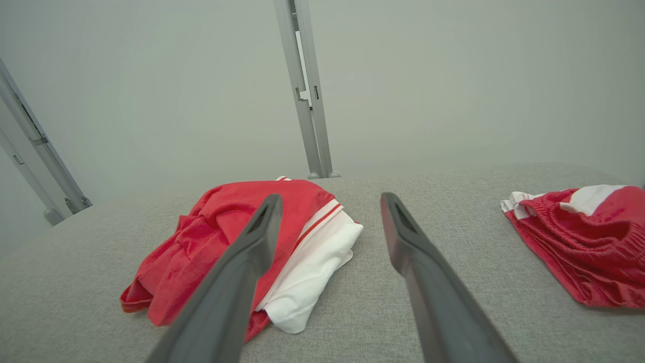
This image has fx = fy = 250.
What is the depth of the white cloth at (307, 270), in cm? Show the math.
Real span ≈ 13.9 cm
Endpoints: (273, 323), (346, 213)
Span in pixels = √((346 − 273)² + (323 − 213)²) = 132 px
Distance = focal length × real span / span in pixels = 250 × 13.9 / 132 = 26.3 cm
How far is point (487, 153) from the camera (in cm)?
68.5
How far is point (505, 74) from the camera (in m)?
0.594
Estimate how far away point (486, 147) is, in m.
0.680
